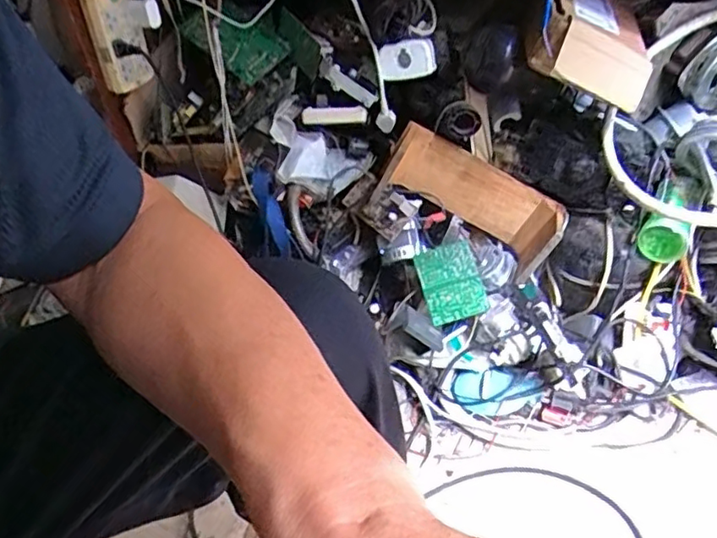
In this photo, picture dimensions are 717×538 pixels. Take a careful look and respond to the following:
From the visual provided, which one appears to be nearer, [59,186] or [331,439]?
[331,439]

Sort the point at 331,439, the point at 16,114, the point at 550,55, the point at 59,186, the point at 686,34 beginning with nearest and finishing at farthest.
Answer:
the point at 331,439
the point at 16,114
the point at 59,186
the point at 550,55
the point at 686,34

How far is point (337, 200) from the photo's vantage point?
1096 mm

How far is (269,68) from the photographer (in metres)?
1.06

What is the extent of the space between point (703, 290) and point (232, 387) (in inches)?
38.71

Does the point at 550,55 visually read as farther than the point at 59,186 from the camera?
Yes

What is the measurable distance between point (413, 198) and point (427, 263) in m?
0.14

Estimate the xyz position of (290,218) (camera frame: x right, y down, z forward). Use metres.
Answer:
(-0.116, -0.085, 1.042)

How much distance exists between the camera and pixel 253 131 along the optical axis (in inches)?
40.03

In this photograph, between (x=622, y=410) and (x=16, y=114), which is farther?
(x=622, y=410)

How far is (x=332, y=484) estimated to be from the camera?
21.2 centimetres

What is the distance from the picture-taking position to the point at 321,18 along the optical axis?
1.02 meters

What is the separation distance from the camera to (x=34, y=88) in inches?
11.13

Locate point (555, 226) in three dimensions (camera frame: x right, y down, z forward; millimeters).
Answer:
(323, -70, 1006)

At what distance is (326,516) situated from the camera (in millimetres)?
201

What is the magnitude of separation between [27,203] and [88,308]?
0.232 ft

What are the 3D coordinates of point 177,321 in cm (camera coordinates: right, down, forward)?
(-8.5, 2.4, 28.8)

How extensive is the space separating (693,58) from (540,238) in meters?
0.36

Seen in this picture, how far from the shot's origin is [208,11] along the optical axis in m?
0.97

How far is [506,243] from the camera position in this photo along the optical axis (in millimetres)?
1080

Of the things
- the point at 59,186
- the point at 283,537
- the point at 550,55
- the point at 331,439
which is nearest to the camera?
the point at 283,537

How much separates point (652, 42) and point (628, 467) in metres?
0.68

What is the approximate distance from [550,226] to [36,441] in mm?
857
